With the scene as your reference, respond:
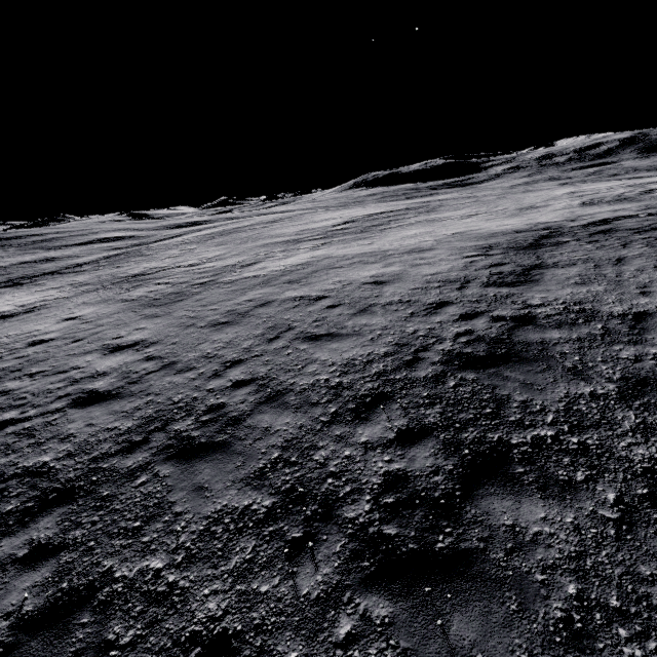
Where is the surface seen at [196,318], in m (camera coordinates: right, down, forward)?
(-4.92, -0.36, 12.25)

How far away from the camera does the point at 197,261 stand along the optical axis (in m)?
25.1

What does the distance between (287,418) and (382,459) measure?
2.05 metres

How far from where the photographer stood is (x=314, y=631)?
3477 millimetres

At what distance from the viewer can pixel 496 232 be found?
15.7 meters

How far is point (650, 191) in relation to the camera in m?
21.1

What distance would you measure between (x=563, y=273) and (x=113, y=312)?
18140mm

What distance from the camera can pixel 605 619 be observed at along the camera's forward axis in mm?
3160

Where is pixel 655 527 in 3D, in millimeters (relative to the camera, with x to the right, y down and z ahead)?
(3682, 2237, 3699)

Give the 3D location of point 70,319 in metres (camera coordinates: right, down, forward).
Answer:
(-12.66, -0.43, 16.11)

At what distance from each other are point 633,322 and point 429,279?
5481 millimetres

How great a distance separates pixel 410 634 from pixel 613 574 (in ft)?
7.27

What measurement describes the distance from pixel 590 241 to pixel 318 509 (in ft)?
43.9

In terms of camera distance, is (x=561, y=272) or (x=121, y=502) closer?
(x=121, y=502)

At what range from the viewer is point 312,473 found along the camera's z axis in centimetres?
517

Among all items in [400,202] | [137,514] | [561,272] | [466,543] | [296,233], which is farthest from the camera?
[400,202]

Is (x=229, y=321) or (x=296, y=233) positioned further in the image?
(x=296, y=233)

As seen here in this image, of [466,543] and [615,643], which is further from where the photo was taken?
[466,543]

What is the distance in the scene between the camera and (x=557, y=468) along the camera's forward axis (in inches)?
177

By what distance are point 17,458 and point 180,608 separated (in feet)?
18.3

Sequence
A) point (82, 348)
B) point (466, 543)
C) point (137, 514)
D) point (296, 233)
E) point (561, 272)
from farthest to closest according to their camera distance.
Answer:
point (296, 233) → point (82, 348) → point (561, 272) → point (137, 514) → point (466, 543)

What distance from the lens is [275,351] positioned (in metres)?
8.73

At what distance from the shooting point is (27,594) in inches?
170
